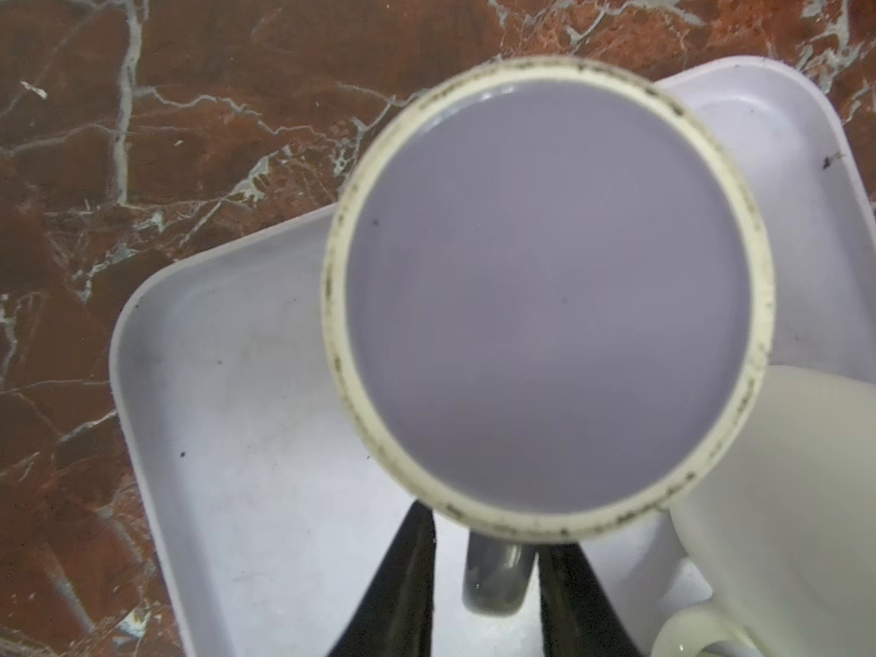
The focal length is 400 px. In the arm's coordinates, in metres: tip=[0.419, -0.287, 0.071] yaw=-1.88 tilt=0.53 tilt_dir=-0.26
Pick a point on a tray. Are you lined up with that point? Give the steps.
Tray: pixel (217, 375)
Going straight down, the gripper lands at: (491, 453)
Error right in the picture ≈ -0.104 m
Error up in the picture ≈ 0.028 m
Picture right, in the arm's axes = (cos(yaw), sin(yaw)) = (cos(-1.88), sin(-1.88)) = (-0.304, -0.953)
Picture up, in the arm's axes = (-sin(yaw), cos(yaw)) = (0.953, -0.304)
Move = error right * picture right + error up * picture up = -0.104 * (-0.304, -0.953) + 0.028 * (0.953, -0.304) = (0.058, 0.091) m
Target = tip + move = (0.419, -0.287) + (0.058, 0.091) = (0.477, -0.196) m
Distance to move = sqrt(0.058^2 + 0.091^2) = 0.108 m
Lined up (within 0.02 m)? 0.108 >= 0.02, so no
